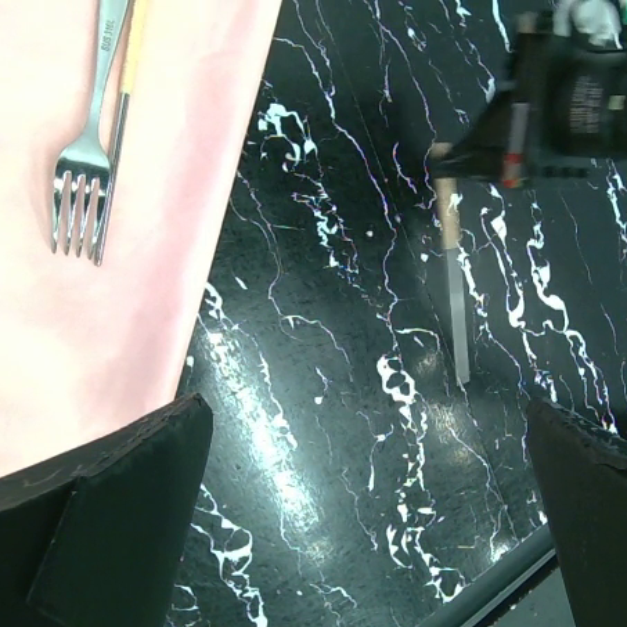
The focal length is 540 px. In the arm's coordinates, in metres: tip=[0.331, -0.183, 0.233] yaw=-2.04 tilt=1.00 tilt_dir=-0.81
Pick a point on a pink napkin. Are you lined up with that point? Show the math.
Pink napkin: pixel (58, 349)
Spot straight below the gripper: (214, 380)
Offset right in the picture: about -0.087 m
Offset up in the picture: about 0.017 m
Picture right, in the arm's axes = (cos(yaw), sin(yaw)) = (cos(-2.04), sin(-2.04)) = (-0.452, -0.892)
Picture up, in the arm's axes = (-sin(yaw), cos(yaw)) = (0.892, -0.452)
Move = offset right * picture right + offset up * picture up = -0.087 * (-0.452, -0.892) + 0.017 * (0.892, -0.452) = (0.054, 0.070) m
Goal = tip + move = (0.331, -0.183) + (0.054, 0.070) = (0.385, -0.113) m
Distance to move = sqrt(0.054^2 + 0.070^2) = 0.088 m
Lined up (within 0.02 m)? 0.088 >= 0.02, so no
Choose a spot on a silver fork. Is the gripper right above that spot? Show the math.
Silver fork: pixel (82, 165)
Spot straight below the gripper: (214, 380)
Offset right in the picture: about -0.079 m
Offset up in the picture: about 0.120 m
Picture right, in the arm's axes = (cos(yaw), sin(yaw)) = (cos(-2.04), sin(-2.04)) = (-0.452, -0.892)
Picture up, in the arm's axes = (-sin(yaw), cos(yaw)) = (0.892, -0.452)
Move = offset right * picture right + offset up * picture up = -0.079 * (-0.452, -0.892) + 0.120 * (0.892, -0.452) = (0.143, 0.016) m
Goal = tip + move = (0.331, -0.183) + (0.143, 0.016) = (0.474, -0.167) m
Distance to move = sqrt(0.143^2 + 0.016^2) = 0.144 m
Lined up (within 0.02 m)? 0.144 >= 0.02, so no
